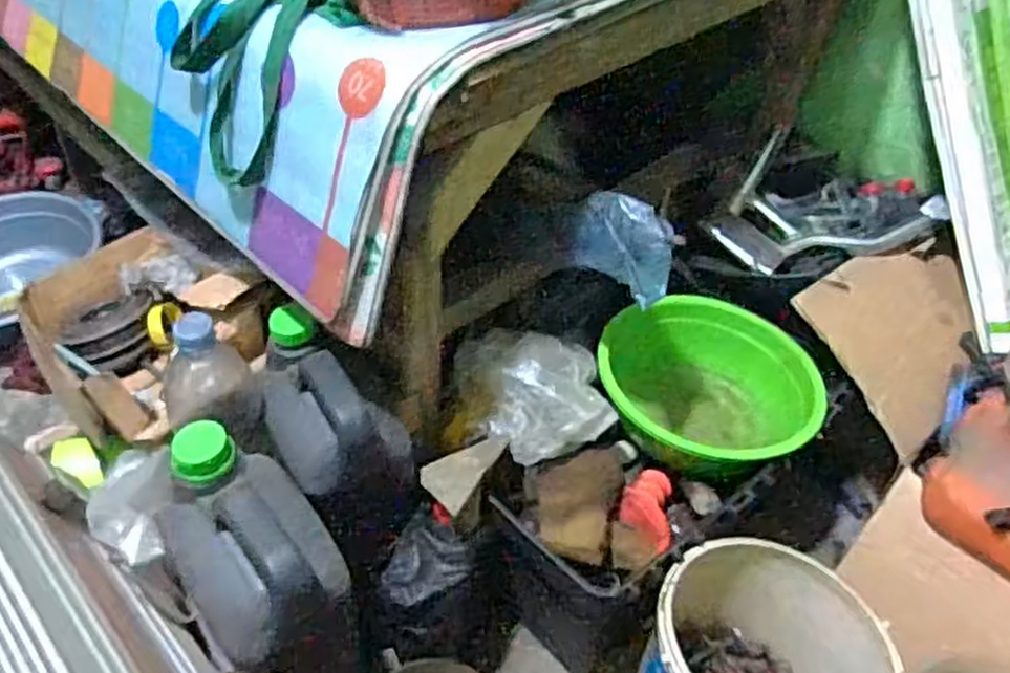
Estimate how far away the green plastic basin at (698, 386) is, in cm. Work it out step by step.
Endpoints: (601, 385), (826, 385)
True size ≈ 24.4 cm
Size in the image = 826 - 601 = 225 px
Focal length ≈ 770 px
Depth = focal length * true size / size in the image = 770 * 24.4 / 225 = 83.5 cm
